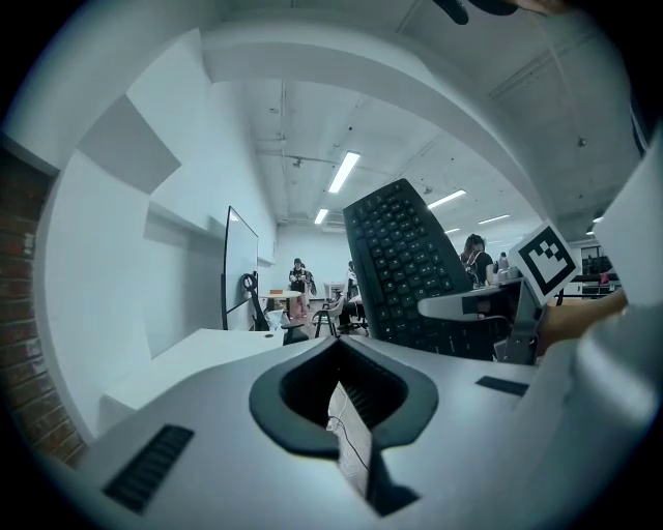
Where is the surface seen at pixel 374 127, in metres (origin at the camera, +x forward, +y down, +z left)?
(1.945, -2.096, -0.630)

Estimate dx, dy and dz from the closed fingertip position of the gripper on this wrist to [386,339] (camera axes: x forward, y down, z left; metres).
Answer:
(0.082, 0.050, -0.063)

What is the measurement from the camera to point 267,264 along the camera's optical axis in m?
4.04

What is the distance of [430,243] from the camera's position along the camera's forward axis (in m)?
0.21

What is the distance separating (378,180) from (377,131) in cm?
148.6

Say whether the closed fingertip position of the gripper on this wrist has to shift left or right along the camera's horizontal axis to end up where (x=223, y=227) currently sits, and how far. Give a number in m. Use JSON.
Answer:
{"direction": "left", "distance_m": 1.078}

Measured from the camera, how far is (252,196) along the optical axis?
7.282 ft

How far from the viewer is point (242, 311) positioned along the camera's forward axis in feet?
7.40

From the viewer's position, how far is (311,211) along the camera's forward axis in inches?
194.78

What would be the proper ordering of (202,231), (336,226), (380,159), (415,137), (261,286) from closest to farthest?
(202,231) < (415,137) < (380,159) < (261,286) < (336,226)

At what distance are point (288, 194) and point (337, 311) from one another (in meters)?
3.19

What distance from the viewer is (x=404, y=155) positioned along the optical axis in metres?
2.55

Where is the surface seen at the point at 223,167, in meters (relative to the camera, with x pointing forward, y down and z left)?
(1.148, -0.893, 1.034)

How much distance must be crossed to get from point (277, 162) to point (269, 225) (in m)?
1.87

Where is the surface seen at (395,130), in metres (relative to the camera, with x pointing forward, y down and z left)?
(1.981, -2.122, -0.986)

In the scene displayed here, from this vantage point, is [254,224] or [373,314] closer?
[373,314]

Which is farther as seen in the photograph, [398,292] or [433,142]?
[433,142]

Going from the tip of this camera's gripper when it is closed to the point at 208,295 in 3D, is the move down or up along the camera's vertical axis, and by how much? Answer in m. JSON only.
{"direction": "down", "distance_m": 0.268}

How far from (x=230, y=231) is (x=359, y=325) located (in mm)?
2468

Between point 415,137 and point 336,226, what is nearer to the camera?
point 415,137

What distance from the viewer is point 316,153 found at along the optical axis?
2.47 metres

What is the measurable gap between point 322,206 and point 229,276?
4.00 meters

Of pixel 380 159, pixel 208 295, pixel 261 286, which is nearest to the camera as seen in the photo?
pixel 208 295

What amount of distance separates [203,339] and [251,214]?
205.0cm

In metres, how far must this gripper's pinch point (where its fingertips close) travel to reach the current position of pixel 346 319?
2.69

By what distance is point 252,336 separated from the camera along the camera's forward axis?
2.853ft

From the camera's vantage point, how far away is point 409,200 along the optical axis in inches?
9.49
